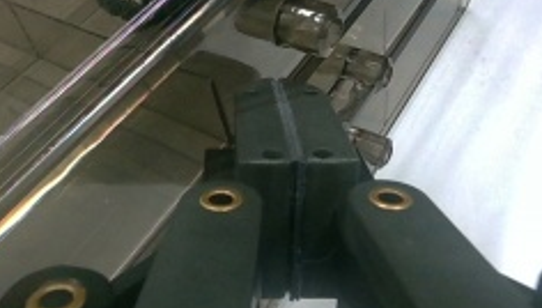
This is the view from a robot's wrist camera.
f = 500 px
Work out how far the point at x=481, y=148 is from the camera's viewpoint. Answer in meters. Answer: 0.176 meters
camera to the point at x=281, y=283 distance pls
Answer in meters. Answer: 0.084 meters
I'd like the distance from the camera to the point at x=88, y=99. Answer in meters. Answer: 0.063 meters
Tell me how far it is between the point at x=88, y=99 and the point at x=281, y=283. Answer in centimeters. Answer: 4.4 centimeters
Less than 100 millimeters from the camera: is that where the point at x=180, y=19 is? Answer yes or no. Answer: Yes
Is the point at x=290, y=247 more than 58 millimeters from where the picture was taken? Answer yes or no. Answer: Yes
